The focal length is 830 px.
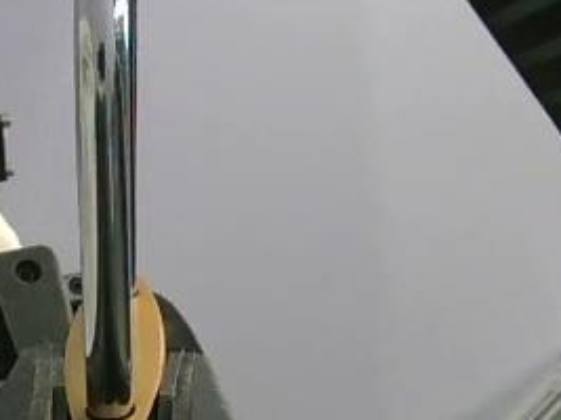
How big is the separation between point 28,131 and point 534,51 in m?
2.194

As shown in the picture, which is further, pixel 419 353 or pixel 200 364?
pixel 419 353

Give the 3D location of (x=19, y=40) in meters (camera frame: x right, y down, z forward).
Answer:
(-0.245, -0.160, 0.760)

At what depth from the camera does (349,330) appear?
0.844 metres

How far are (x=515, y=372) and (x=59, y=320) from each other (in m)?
0.753

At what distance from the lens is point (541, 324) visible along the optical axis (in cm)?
91.3

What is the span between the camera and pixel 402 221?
868 millimetres

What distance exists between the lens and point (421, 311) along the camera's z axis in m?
0.869

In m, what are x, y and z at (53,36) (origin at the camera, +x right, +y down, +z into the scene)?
(-0.215, -0.164, 0.770)

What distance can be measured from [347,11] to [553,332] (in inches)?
15.86

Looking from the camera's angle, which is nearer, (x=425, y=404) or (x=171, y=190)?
(x=171, y=190)

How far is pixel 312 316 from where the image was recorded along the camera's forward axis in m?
0.832

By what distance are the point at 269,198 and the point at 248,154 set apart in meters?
0.048

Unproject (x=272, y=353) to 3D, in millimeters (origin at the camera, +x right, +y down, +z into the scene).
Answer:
(-9, 143, 817)

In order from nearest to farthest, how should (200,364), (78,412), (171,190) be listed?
(78,412)
(200,364)
(171,190)

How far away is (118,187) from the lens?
103 mm

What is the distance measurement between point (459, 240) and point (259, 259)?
0.706 ft

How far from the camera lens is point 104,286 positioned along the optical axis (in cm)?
10.5

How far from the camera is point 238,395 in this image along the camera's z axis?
0.804 meters

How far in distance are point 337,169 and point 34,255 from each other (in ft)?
2.057

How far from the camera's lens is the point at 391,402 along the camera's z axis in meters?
0.853

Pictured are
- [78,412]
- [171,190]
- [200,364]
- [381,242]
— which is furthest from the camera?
[381,242]

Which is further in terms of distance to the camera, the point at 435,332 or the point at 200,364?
the point at 435,332
